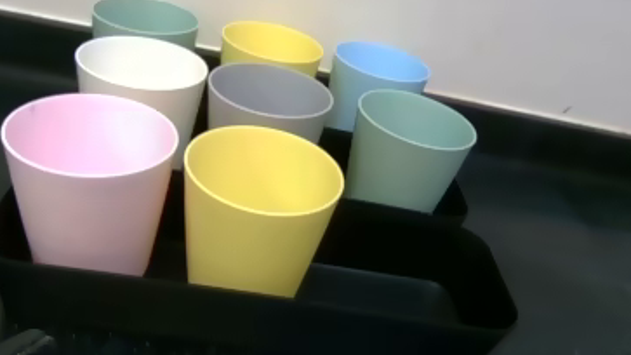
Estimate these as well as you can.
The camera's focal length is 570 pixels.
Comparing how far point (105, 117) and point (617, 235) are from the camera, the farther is point (617, 235).
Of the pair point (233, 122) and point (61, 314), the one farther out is point (233, 122).
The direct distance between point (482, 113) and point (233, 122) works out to 295 millimeters.
